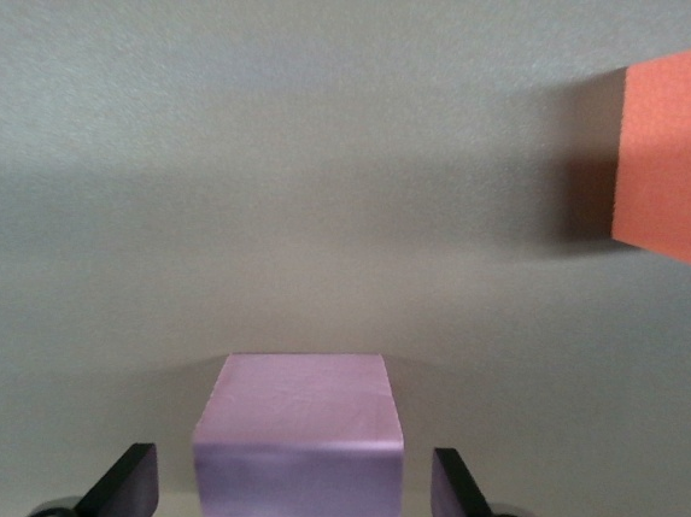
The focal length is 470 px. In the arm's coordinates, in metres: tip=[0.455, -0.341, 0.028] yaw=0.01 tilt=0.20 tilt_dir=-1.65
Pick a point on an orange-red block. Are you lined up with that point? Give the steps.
Orange-red block: at (665, 169)
Spot straight below the gripper: (295, 471)
Error right in the picture ≈ 0.115 m
Error up in the picture ≈ 0.101 m
Picture right, in the arm's axes = (cos(yaw), sin(yaw)) = (cos(0.01), sin(0.01)) = (1.000, 0.010)
Picture up, in the arm's axes = (-sin(yaw), cos(yaw)) = (-0.010, 1.000)
Move = error right × picture right + error up × picture up = 0.115 × (1.000, 0.010) + 0.101 × (-0.010, 1.000) = (0.114, 0.102) m
Target = tip + move = (0.455, -0.341) + (0.114, 0.102) = (0.569, -0.239) m
Length of the move = √(0.114² + 0.102²) = 0.153 m
Lined up (within 0.02 m)? 0.153 ≥ 0.02, so no
